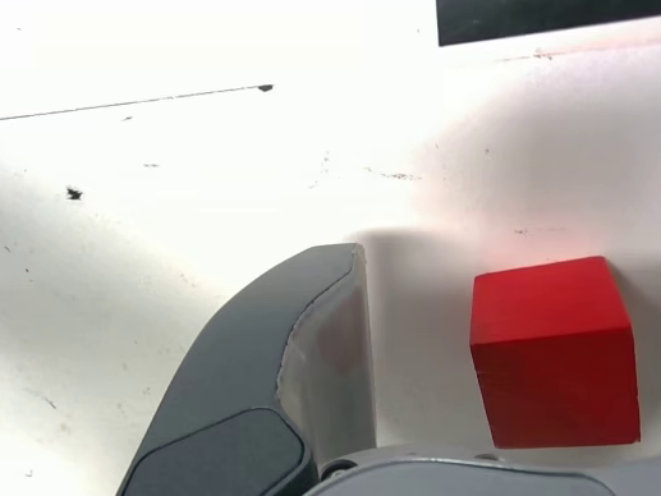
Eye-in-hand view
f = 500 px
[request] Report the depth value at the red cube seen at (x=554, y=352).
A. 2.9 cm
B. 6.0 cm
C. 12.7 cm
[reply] C
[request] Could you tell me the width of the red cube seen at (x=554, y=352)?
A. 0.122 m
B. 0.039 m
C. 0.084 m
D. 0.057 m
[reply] B
